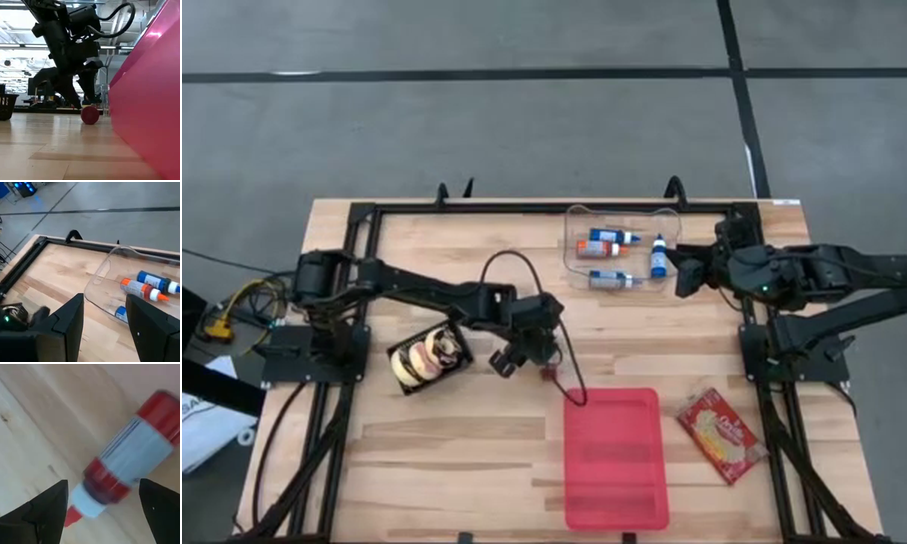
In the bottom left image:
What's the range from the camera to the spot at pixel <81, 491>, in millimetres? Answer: about 129 millimetres
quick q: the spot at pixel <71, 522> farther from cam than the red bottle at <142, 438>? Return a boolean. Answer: true
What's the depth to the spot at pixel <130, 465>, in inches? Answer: about 4.5 inches
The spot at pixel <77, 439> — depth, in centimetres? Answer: about 15.8 centimetres
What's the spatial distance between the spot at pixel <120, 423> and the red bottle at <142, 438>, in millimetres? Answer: about 40 millimetres
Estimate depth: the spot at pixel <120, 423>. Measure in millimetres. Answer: about 145 millimetres
